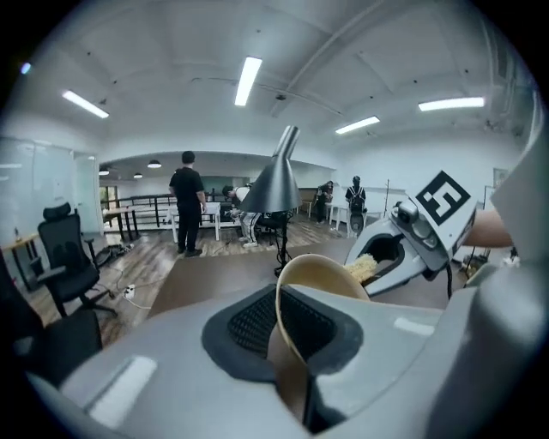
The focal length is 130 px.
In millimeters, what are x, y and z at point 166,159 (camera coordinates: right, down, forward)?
(-3093, -1745, 2829)

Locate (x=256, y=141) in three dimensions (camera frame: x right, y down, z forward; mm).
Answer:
(-538, -2150, 3163)

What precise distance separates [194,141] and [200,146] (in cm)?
19.6

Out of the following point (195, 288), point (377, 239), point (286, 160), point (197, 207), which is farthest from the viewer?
point (197, 207)

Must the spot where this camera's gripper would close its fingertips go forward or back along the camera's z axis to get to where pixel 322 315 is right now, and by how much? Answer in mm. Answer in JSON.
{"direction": "back", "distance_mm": 54}

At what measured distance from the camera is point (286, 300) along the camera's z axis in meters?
0.094

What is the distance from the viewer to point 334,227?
153.07 inches

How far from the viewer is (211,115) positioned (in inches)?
94.82

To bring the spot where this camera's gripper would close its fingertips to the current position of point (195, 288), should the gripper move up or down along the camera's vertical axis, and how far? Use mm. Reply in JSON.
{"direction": "down", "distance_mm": 169}

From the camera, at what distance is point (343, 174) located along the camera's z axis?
13.423ft

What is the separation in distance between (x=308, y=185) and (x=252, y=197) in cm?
478.5

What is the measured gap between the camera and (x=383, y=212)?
2.894 meters

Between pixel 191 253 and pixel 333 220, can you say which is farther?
pixel 333 220

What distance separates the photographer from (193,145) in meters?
2.571

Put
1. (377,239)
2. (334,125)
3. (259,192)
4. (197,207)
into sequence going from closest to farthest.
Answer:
(377,239) → (259,192) → (197,207) → (334,125)

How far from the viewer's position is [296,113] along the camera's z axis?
2.892 meters

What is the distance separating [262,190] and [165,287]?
1.474ft

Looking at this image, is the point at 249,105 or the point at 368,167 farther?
the point at 368,167

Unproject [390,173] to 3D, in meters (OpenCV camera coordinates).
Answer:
(3.020, -1.235, 2.643)

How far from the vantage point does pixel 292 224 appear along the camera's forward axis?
404.4 cm

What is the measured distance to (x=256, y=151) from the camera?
129.26 inches

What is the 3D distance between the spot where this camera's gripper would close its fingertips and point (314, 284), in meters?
0.062

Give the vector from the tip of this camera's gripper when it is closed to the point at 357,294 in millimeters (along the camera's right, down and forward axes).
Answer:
(94, 40, 24)

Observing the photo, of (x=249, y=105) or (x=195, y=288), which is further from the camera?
(x=249, y=105)

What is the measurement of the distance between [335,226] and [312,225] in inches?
29.70

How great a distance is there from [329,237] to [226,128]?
3.745 m

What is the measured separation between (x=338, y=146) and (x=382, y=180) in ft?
7.025
